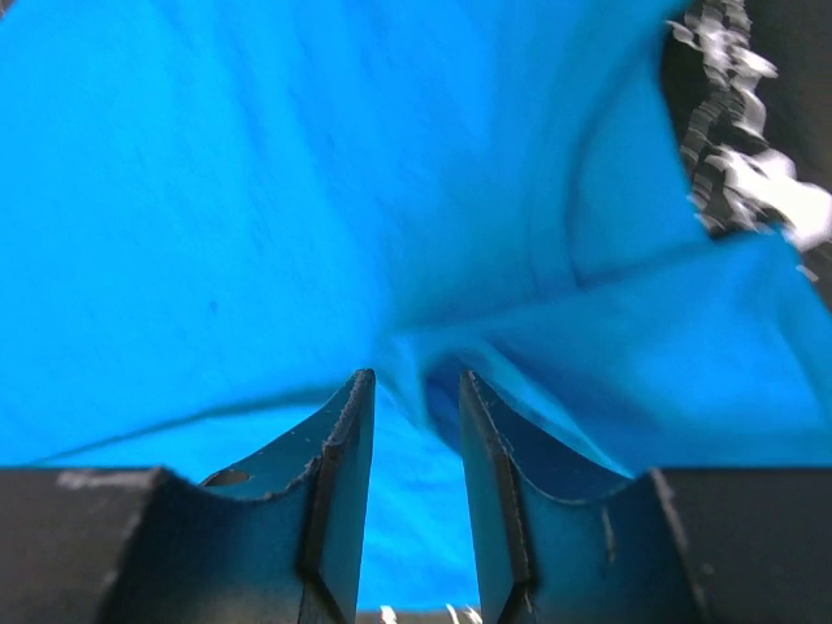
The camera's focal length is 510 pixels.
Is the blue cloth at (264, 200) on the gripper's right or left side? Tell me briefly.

Left, I think.

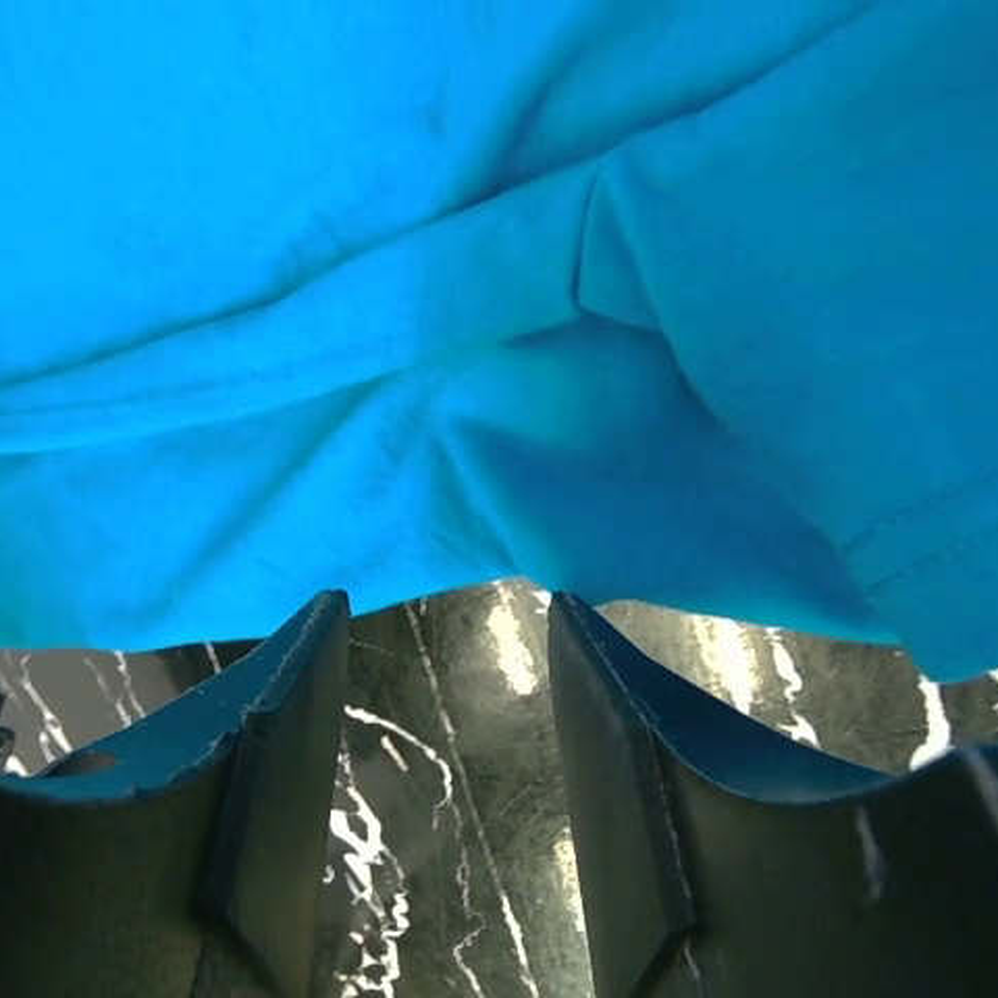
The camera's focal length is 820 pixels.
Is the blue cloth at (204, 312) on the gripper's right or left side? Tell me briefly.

Left, I think.

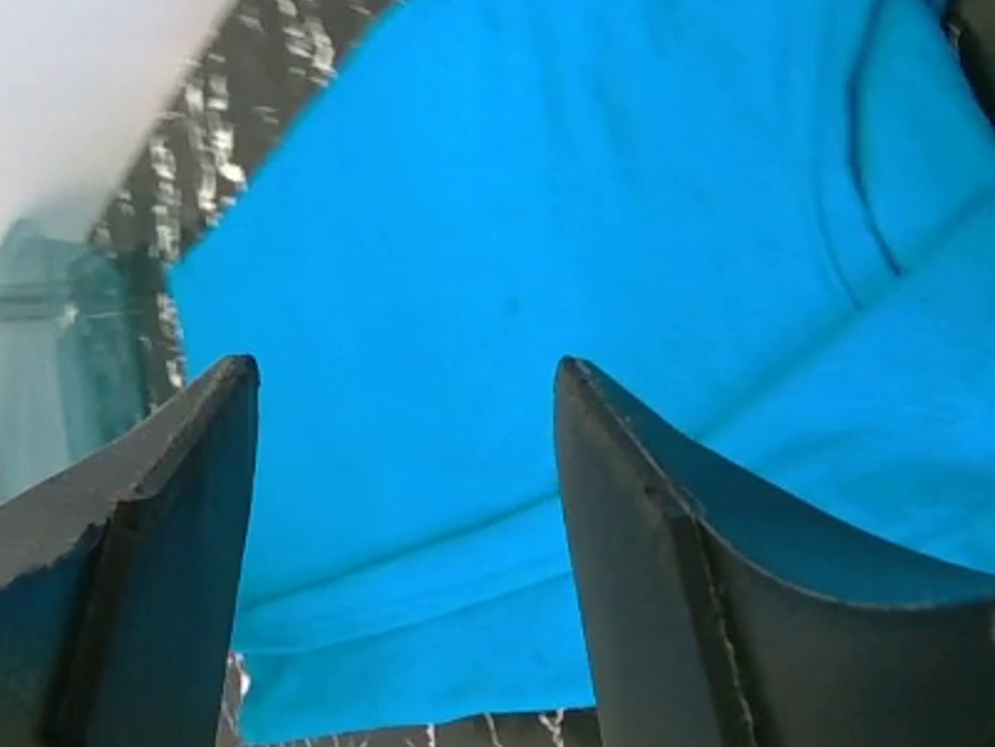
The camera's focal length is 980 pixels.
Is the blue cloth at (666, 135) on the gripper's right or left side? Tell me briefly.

Right, I think.

